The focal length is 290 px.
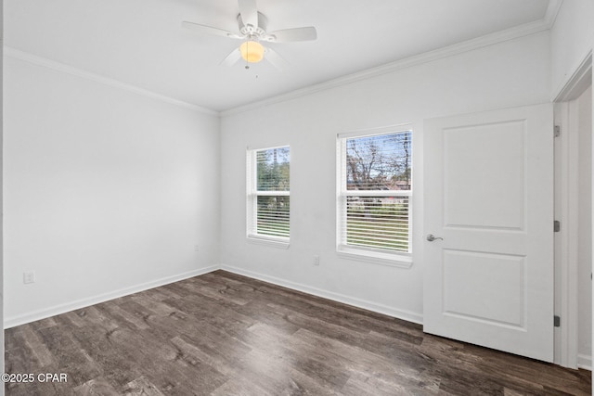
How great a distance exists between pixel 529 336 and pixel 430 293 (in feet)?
2.49

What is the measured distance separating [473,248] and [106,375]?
122 inches

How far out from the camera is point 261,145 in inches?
170

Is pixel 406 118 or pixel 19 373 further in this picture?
pixel 406 118

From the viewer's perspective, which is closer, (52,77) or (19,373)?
(19,373)

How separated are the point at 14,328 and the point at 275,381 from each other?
2.68 meters

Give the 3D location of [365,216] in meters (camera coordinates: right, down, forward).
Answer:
(0.80, 0.22, 3.41)

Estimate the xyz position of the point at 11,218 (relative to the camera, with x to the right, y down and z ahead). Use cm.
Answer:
(-279, 20, 285)

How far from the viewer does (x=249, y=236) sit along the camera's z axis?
454 cm

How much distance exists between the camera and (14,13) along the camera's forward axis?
2254 millimetres

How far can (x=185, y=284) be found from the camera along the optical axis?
4.12m

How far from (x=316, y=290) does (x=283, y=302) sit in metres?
0.48

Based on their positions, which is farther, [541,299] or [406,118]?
[406,118]

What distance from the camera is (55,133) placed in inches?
123

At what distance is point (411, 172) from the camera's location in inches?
120

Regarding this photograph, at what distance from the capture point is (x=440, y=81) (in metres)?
2.82

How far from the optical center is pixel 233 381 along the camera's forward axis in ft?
6.82

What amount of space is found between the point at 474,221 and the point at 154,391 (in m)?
2.80

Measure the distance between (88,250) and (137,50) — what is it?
230 cm

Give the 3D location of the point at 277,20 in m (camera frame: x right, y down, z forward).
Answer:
(-0.16, -1.44, 2.37)

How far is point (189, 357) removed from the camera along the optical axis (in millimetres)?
2357
